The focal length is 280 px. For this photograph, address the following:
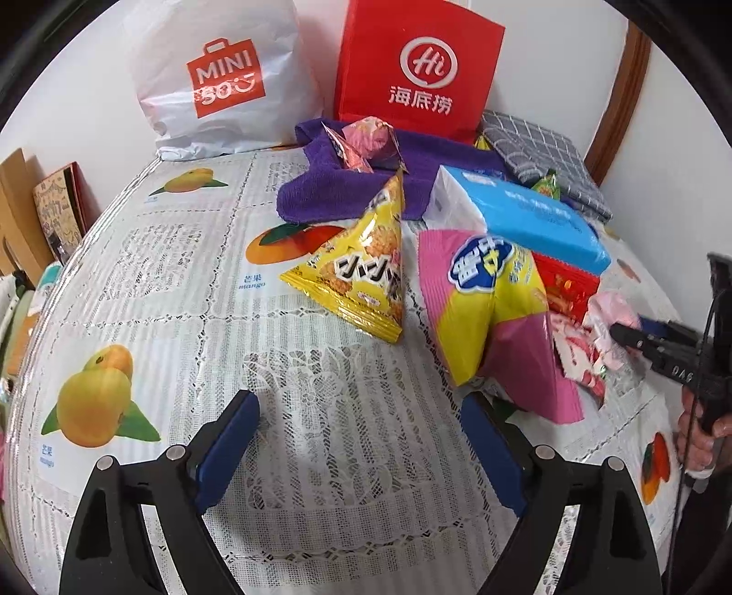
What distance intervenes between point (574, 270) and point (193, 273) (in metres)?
0.234

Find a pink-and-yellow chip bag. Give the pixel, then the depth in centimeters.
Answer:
(494, 321), 11.5 centimeters

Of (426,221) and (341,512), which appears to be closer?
(341,512)

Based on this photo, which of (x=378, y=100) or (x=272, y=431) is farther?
(x=378, y=100)

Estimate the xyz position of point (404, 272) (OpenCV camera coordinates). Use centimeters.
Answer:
(2.9, -3.1, 18.6)

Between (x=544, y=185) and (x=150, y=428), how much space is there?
44.4 centimetres

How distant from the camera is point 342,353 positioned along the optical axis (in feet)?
0.459

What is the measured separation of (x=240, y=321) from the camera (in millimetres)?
143

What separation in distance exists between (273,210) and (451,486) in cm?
22.3

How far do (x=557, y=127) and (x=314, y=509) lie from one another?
798 millimetres

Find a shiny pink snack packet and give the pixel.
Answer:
(366, 142)

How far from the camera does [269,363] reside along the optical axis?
0.426 feet

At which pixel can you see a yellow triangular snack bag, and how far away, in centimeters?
[362,270], 13.8 centimeters

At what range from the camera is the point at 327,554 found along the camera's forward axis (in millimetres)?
79

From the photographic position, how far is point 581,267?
17.3 centimetres

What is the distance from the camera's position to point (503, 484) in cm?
6.6

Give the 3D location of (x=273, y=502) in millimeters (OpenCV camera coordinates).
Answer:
(-34, 72, 89)

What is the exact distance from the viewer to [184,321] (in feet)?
0.444

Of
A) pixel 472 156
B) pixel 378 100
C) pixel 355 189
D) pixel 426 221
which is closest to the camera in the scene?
pixel 355 189

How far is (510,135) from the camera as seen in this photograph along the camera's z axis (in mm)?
396
